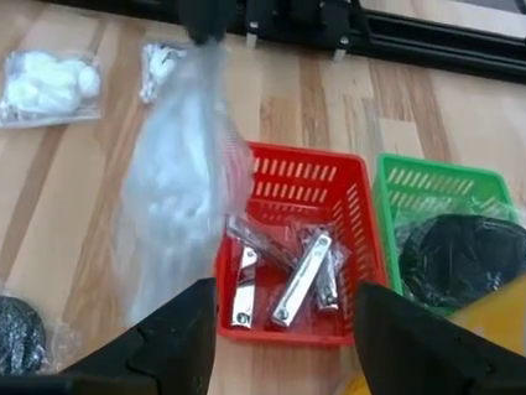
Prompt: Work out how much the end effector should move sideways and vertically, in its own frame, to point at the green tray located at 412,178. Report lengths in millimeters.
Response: To line the gripper up with the green tray located at 412,178 in its own frame, it should move 131 mm to the right and 28 mm down.

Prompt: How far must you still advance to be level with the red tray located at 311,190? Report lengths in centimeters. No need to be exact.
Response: Roughly 24 cm.

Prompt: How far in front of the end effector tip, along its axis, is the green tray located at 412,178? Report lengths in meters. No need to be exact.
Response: Looks like 0.24 m.

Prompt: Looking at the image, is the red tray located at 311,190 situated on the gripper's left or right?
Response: Easy: right.

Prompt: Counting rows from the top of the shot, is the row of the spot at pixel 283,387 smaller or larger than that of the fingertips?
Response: The row number is larger for the spot at pixel 283,387.

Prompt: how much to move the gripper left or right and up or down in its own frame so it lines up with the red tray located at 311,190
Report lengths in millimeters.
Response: The in-plane displacement from the gripper axis to the red tray located at 311,190 amounts to 44 mm to the right and 37 mm down.

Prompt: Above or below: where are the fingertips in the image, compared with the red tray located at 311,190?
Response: The fingertips appear below the red tray located at 311,190 in the image.

